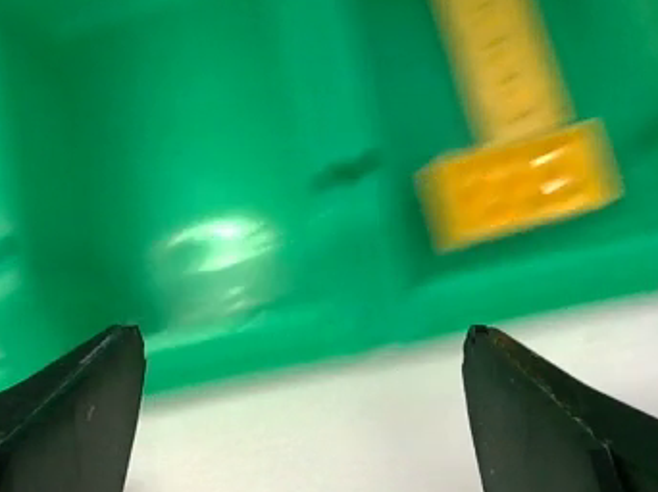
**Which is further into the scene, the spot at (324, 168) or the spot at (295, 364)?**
spot at (295, 364)

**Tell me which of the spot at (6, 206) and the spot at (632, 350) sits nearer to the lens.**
spot at (6, 206)

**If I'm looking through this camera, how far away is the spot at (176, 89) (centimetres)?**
31.9

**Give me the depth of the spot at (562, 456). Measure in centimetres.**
9.3

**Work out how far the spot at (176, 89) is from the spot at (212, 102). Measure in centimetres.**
1.7

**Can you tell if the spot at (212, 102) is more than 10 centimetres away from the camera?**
yes

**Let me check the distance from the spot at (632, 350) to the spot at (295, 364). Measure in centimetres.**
12.8

